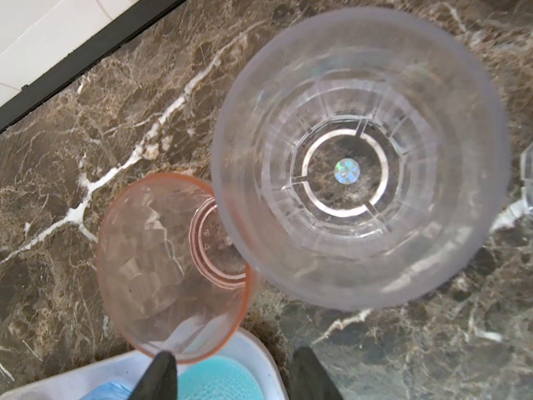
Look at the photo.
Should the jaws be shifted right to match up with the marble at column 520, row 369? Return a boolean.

True

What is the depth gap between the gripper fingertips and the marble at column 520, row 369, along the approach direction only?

33 millimetres

